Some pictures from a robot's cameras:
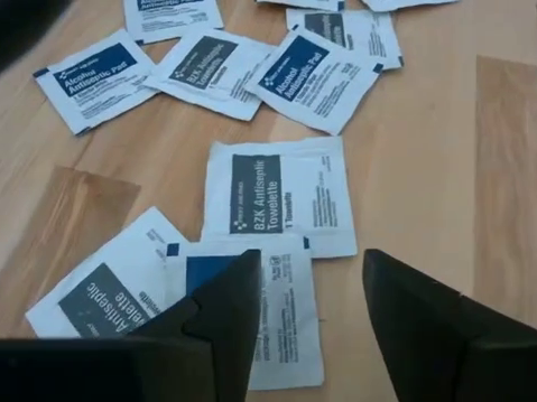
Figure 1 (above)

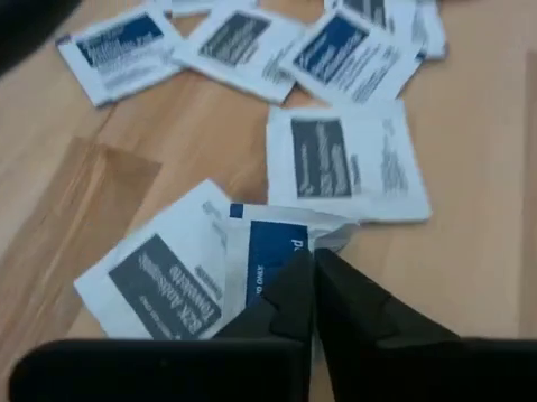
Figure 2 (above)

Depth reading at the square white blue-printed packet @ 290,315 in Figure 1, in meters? 0.118
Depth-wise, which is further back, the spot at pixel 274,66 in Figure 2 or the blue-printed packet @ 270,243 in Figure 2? spot at pixel 274,66 in Figure 2
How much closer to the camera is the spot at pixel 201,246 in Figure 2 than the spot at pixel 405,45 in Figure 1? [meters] 0.064
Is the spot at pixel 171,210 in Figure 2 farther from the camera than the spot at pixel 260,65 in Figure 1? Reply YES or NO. NO
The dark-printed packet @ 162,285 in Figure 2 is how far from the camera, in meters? 0.113
